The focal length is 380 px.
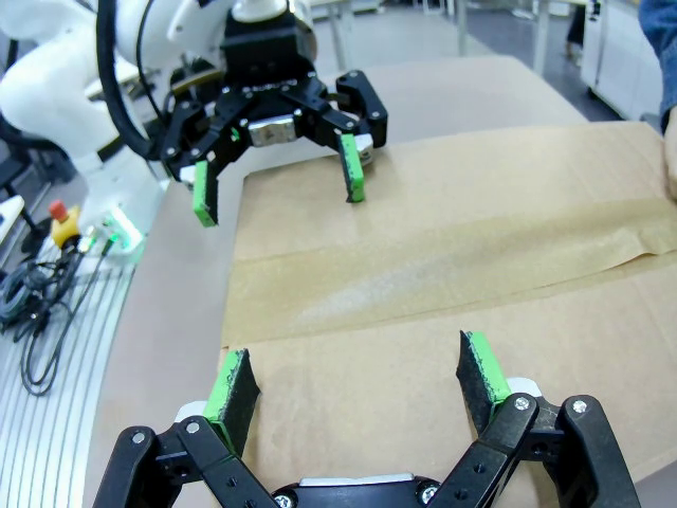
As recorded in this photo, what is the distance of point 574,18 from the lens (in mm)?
2270

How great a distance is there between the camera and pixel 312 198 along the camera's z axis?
24.0cm

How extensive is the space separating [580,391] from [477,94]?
52.2 centimetres

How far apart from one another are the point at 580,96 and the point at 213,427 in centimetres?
289.2

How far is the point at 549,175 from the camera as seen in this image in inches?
8.42

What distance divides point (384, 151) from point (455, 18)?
399.2 cm

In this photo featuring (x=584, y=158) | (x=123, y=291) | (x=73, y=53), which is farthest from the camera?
(x=123, y=291)

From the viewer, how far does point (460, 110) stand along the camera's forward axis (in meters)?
0.497

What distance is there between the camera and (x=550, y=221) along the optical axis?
0.188 metres

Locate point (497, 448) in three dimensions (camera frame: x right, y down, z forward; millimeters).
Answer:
(36, 42, 77)

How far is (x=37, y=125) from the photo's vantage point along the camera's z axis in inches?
15.65

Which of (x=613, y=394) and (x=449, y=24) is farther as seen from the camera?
(x=449, y=24)

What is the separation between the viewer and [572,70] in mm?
2415

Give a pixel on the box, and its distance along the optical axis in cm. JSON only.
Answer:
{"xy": [444, 179], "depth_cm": 23.2}

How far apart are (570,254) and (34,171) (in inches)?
159.81

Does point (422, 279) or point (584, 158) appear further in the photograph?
point (584, 158)

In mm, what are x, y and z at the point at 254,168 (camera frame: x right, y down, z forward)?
(-108, -121, 477)

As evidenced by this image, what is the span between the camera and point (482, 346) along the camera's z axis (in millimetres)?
119
